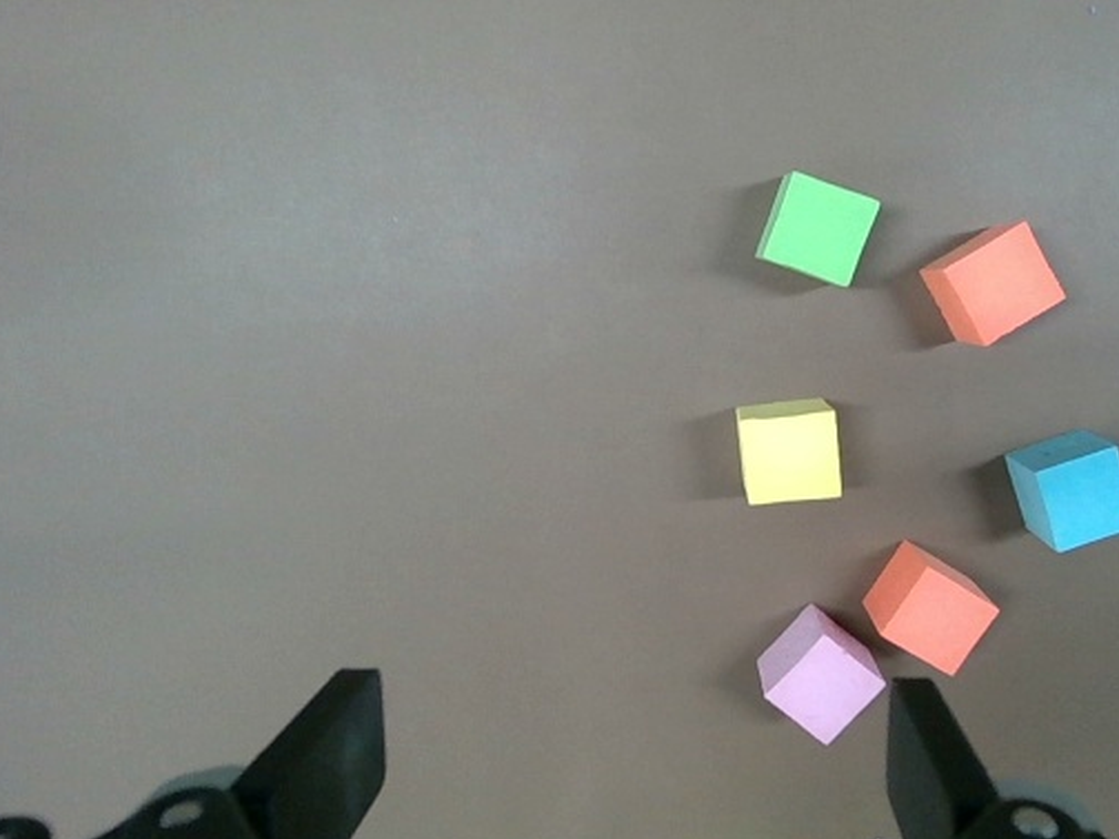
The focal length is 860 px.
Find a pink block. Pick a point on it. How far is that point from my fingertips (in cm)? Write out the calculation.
Where the fingertips would meet: at (636, 723), depth: about 16.4 cm
Pink block: at (822, 673), depth: about 60.5 cm
Ahead = object depth - fingertip depth = 60.5 - 16.4 = 44.1 cm
Right of the fingertips: about 10.3 cm
Down from the fingertips: about 13.2 cm
Straight-line distance = sqrt(ahead^2 + right^2 + down^2) = sqrt(44.1^2 + 10.3^2 + 13.2^2) = 47.2 cm
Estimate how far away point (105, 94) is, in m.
0.60
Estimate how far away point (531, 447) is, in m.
0.64
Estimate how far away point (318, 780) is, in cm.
12.5
